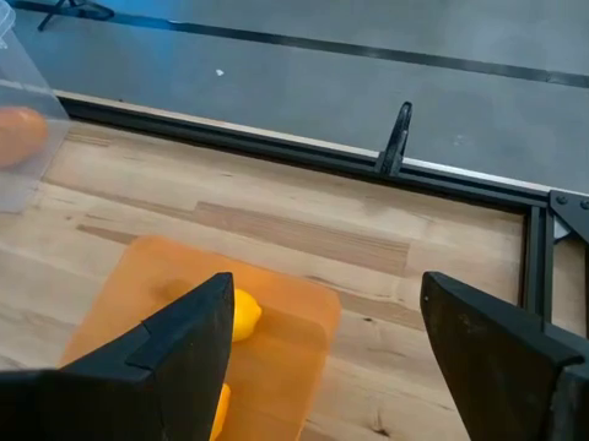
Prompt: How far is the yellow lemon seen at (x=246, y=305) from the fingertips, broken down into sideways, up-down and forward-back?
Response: 2.1 in left, 4.9 in down, 7.4 in forward

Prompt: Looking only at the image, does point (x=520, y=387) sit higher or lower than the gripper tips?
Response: lower

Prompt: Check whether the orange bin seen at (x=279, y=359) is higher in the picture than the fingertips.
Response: no

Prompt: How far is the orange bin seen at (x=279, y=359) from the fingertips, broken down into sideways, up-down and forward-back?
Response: 1.1 in left, 7.0 in down, 7.2 in forward

